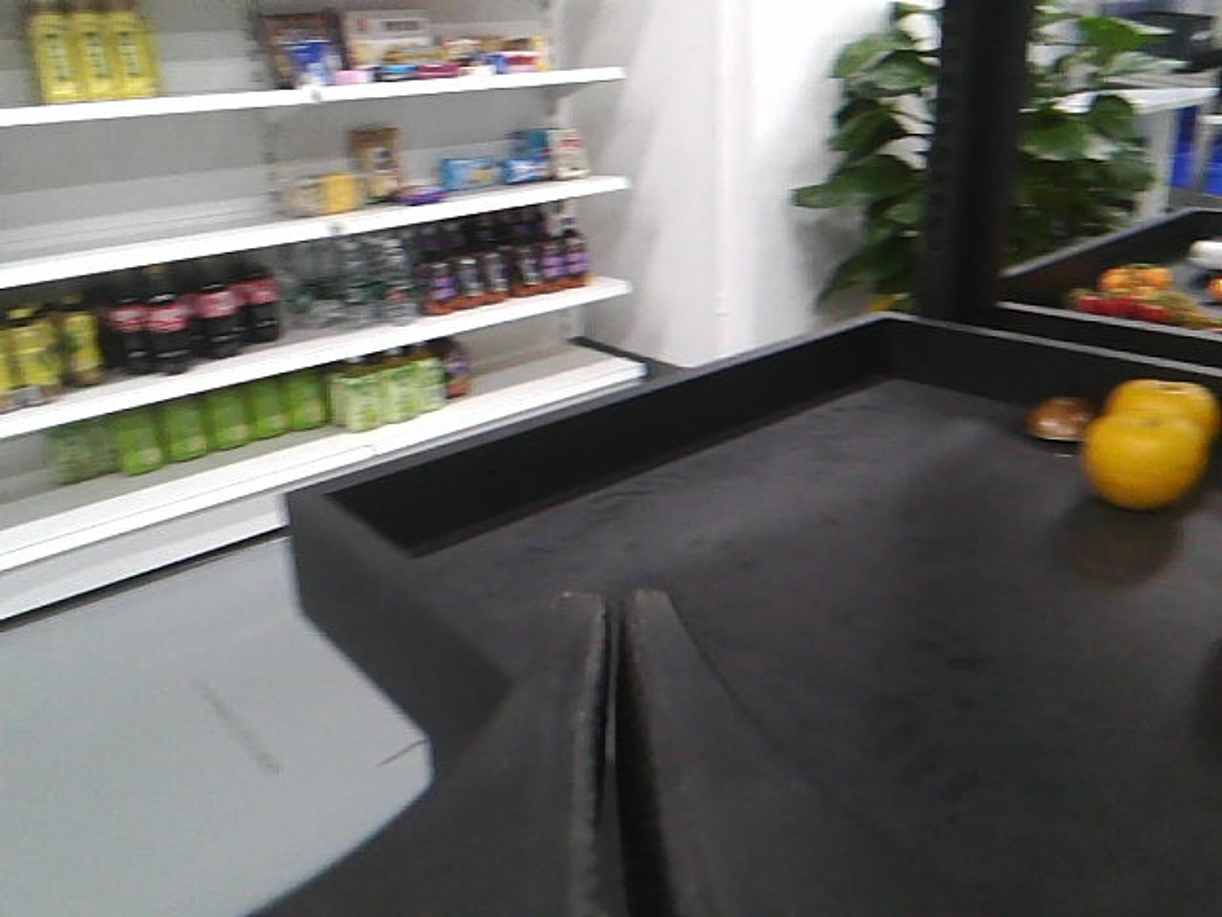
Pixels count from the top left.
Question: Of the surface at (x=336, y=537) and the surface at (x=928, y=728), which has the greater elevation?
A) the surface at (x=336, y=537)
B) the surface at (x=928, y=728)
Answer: A

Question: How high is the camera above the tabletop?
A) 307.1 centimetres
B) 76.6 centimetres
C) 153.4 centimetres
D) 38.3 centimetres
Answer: D

